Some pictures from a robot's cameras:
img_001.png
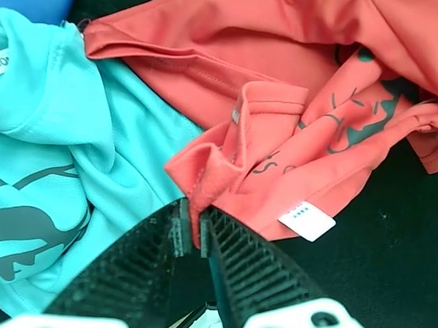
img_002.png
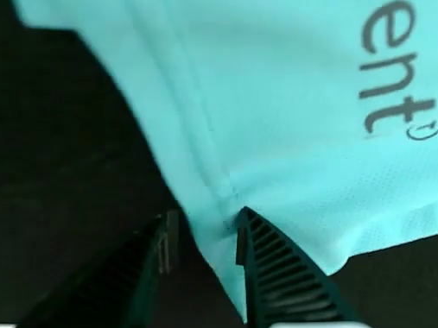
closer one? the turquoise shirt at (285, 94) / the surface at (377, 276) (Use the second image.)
turquoise shirt at (285, 94)
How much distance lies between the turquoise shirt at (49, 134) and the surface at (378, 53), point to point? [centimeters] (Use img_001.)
19.5
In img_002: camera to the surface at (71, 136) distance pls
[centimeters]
11.0
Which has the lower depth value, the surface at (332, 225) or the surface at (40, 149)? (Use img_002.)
surface at (40, 149)
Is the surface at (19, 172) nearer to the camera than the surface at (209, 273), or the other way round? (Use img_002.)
surface at (19, 172)
